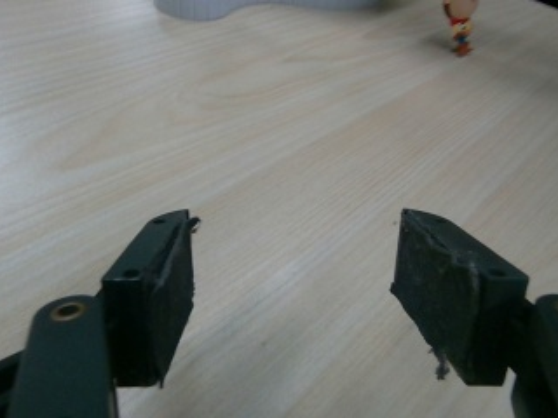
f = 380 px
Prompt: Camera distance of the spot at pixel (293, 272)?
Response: 14.5 centimeters

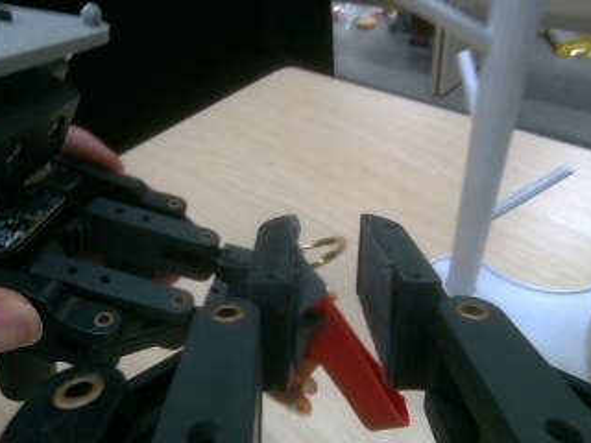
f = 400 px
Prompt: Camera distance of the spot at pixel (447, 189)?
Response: 39.2 centimeters

